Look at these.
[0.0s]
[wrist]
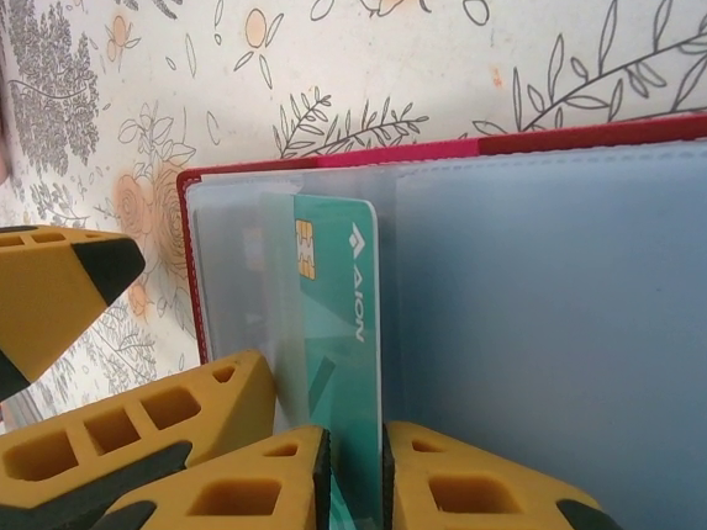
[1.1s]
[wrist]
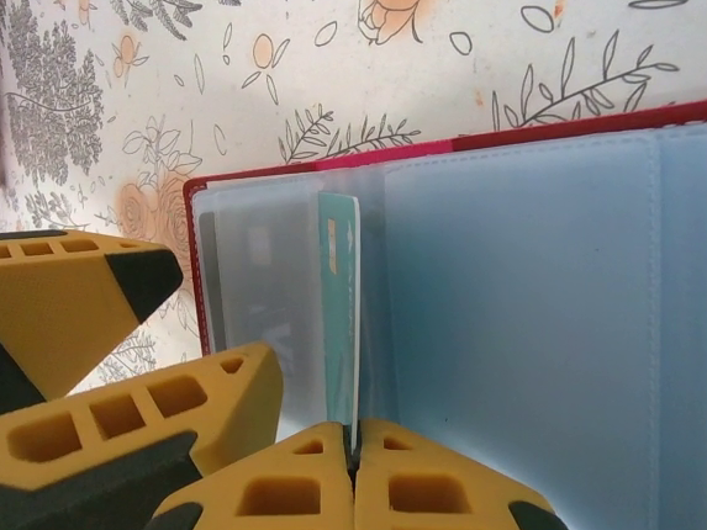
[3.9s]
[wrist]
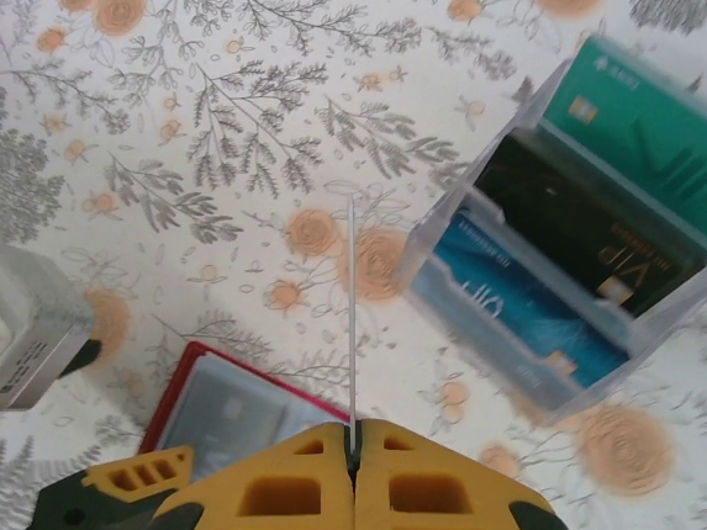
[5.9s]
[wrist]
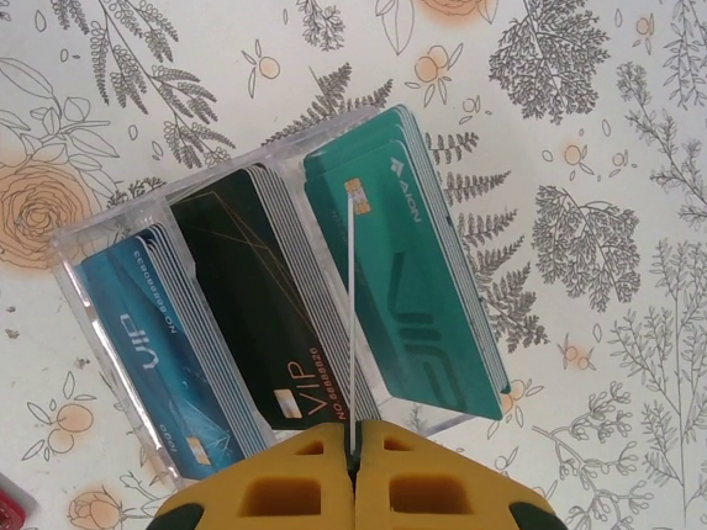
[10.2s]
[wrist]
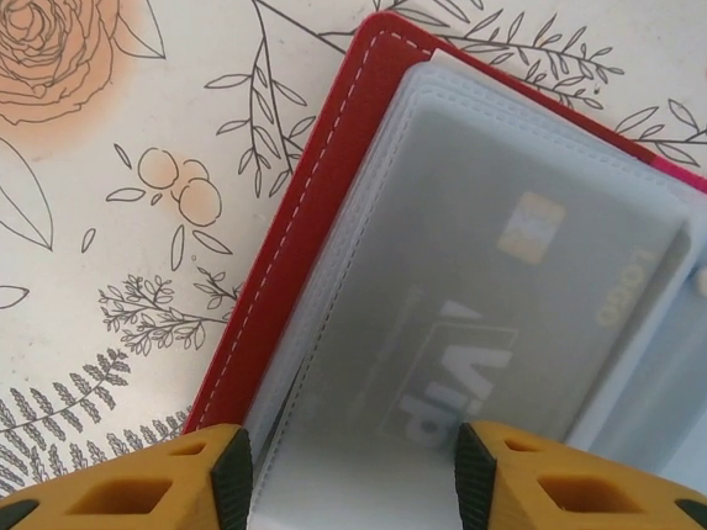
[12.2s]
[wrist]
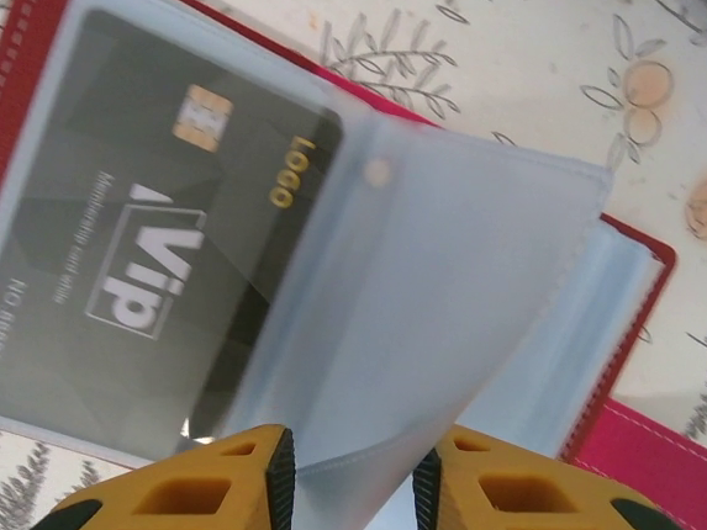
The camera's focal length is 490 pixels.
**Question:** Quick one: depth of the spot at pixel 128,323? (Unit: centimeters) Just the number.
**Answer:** 10.4

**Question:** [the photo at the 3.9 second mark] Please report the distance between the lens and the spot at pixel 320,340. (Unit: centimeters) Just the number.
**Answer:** 26.1

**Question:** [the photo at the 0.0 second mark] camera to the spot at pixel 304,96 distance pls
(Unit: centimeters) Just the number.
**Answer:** 11.7

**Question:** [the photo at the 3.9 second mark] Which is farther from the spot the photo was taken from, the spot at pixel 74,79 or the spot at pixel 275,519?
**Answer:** spot at pixel 74,79

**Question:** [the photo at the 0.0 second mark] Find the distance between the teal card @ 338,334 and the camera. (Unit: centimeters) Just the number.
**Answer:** 9.2

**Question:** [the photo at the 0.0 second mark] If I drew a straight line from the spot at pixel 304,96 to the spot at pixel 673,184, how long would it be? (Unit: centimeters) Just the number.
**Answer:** 8.1

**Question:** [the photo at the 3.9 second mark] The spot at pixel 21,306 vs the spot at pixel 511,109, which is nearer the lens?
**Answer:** spot at pixel 21,306

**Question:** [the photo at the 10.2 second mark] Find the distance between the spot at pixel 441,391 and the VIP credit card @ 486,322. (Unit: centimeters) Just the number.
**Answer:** 1.6

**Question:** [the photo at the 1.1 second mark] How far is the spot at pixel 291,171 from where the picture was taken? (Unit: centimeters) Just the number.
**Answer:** 13.7

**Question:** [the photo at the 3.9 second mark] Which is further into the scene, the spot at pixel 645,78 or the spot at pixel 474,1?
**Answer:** spot at pixel 474,1

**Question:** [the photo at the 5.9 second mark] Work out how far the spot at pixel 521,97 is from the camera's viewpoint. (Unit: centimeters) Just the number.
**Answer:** 22.1

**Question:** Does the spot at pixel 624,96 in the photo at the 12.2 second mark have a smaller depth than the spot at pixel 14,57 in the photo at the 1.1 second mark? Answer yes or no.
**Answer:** Yes

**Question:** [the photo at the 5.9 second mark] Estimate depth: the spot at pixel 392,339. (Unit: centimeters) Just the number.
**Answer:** 15.5

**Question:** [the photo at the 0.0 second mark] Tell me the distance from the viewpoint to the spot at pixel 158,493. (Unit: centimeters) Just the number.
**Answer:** 6.5

